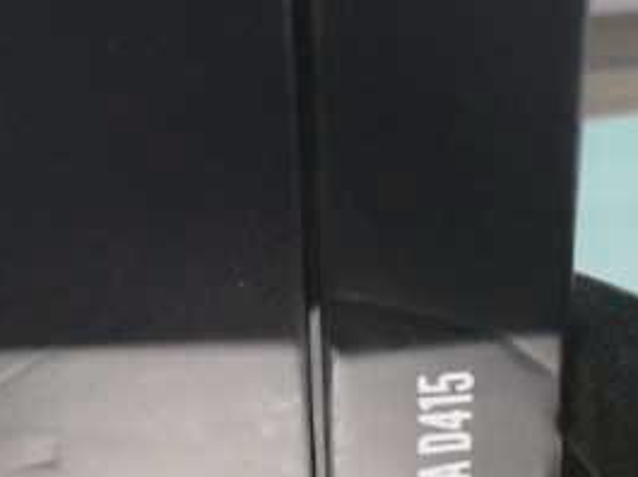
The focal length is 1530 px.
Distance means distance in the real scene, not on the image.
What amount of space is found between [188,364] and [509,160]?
3.4 cm

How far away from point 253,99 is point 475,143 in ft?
0.07

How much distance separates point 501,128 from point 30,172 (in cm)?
4.1

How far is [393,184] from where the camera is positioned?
0.14m

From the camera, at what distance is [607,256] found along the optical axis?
326 mm

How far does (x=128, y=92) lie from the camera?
13.2 centimetres

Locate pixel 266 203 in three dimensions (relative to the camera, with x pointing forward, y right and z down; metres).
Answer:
(0.137, -0.005, -0.003)

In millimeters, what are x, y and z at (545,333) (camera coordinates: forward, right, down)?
(145, 21, 9)

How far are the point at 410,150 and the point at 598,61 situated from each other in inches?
7.79

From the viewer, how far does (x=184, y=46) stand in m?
0.13

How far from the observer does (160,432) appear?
5.76 inches

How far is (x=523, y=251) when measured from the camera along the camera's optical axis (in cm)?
14.1

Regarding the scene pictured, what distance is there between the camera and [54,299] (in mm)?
140

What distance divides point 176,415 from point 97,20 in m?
0.04

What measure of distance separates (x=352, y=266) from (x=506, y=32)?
0.03 meters

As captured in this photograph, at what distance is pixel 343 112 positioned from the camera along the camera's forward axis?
135mm

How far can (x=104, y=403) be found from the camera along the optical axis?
14.4 centimetres

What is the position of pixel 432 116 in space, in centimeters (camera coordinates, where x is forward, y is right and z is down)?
(13.6, 1.0, -1.0)
